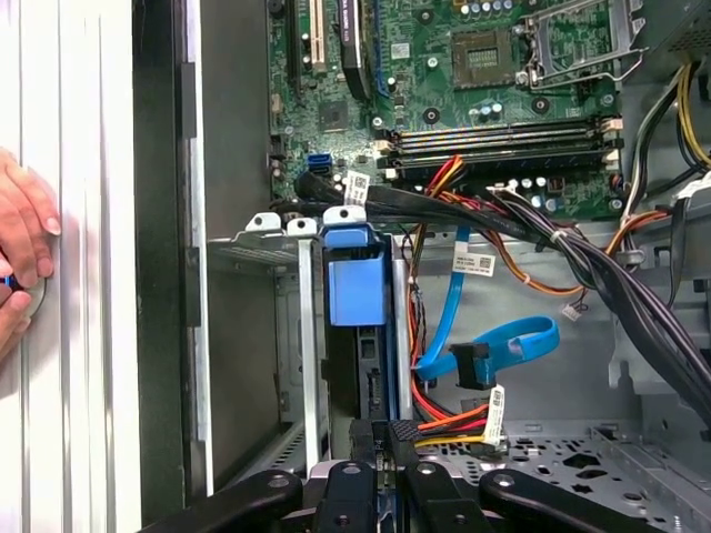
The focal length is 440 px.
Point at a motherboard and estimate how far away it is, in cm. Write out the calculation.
Pixel: (389, 88)
Edges: (270, 109), (618, 109)
Size in pixels = 618 - 270 = 348 px
Physical size ~ 24.4 cm
Depth = focal length * physical size / size in pixels = 440 * 24.4 / 348 = 30.9 cm
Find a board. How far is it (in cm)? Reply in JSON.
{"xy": [416, 38], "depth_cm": 31.9}
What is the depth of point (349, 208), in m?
0.18
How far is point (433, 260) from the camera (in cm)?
32.4
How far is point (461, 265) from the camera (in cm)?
26.8
